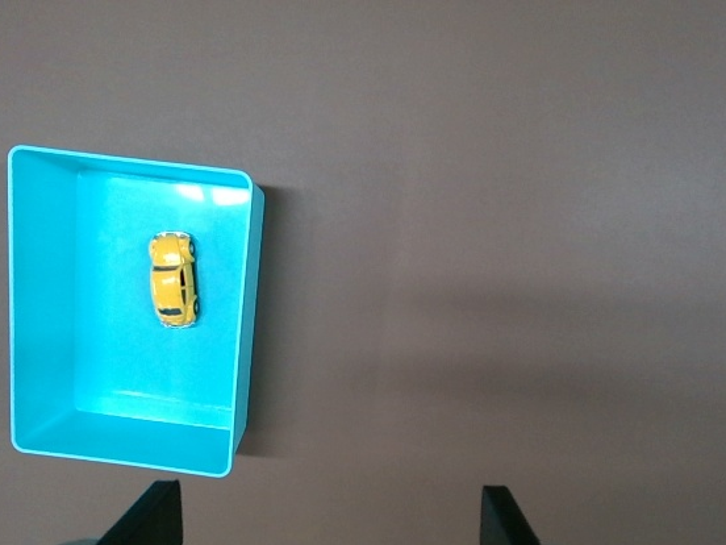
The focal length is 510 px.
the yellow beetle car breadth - 1.9 inches
